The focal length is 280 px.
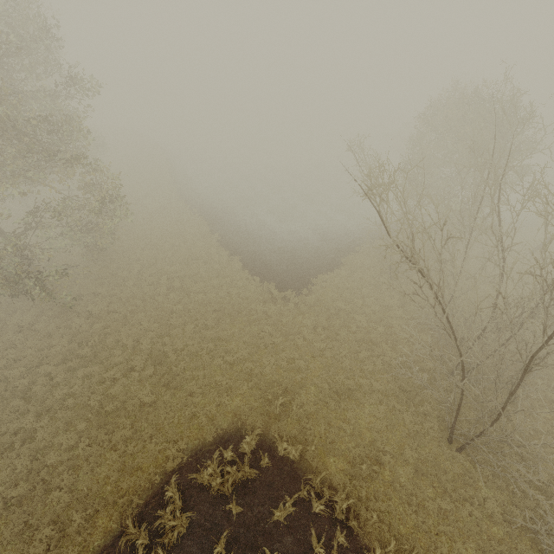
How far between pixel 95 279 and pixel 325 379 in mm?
17635

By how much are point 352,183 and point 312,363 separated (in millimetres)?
27671

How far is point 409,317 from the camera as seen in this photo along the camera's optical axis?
17594mm

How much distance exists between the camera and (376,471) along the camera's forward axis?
1147cm

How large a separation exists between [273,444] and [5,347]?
15.8 metres

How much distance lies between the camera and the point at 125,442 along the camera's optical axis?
39.2 feet

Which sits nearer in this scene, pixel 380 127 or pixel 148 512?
pixel 148 512

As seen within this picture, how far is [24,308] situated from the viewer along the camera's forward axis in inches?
698

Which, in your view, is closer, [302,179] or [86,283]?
[86,283]

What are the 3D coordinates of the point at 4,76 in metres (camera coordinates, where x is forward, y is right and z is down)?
(14.21, -13.97, -10.28)

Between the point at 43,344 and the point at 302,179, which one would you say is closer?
the point at 43,344

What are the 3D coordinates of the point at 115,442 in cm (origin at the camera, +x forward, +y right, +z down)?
(1171, -683, 701)

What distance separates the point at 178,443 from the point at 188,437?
0.74 meters

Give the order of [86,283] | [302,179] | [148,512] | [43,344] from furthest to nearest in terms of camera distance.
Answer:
[302,179]
[86,283]
[43,344]
[148,512]

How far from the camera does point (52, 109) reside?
46.0ft

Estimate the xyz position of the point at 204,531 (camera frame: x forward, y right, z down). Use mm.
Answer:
(10023, -2615, 9193)

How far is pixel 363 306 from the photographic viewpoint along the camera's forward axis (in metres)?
18.7

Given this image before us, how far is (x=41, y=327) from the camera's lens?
653 inches

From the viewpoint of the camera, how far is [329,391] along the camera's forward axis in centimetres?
1348

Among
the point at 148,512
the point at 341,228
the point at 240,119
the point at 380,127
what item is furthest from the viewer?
the point at 240,119

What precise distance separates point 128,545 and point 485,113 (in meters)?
27.8

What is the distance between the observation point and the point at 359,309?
17688 millimetres

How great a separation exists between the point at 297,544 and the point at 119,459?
765 centimetres
